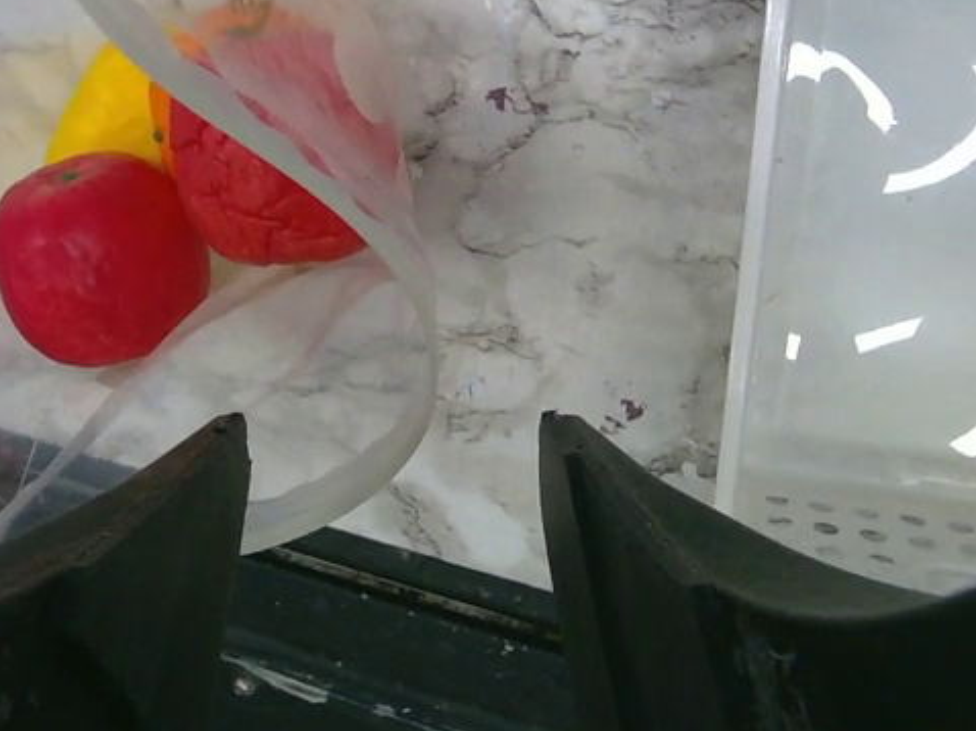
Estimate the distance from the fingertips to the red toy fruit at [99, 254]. 150 mm
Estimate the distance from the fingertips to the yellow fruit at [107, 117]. 225 mm
